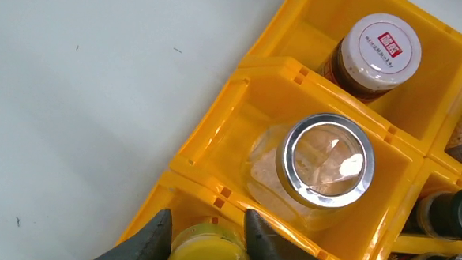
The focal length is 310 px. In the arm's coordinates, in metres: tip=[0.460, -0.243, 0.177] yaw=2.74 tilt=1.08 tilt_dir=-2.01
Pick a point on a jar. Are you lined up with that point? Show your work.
Jar: at (378, 55)
Going straight down, the gripper lands at: (202, 221)
Gap right in the image ≈ 0.136 m
Gap up in the image ≈ 0.125 m
Image right, in the arm's axes = (cos(yaw), sin(yaw)) = (cos(2.74), sin(2.74)) = (-0.920, 0.391)
Image up, in the arm's axes = (-sin(yaw), cos(yaw)) = (-0.391, -0.920)
Move = gap right × image right + gap up × image up = 0.136 × (-0.920, 0.391) + 0.125 × (-0.391, -0.920) = (-0.174, -0.062) m
Goal = tip + move = (0.460, -0.243) + (-0.174, -0.062) = (0.286, -0.305) m
Length of the move = √((-0.174)² + (-0.062)²) = 0.185 m
Lined up (within 0.02 m)? 0.185 ≥ 0.02, so no
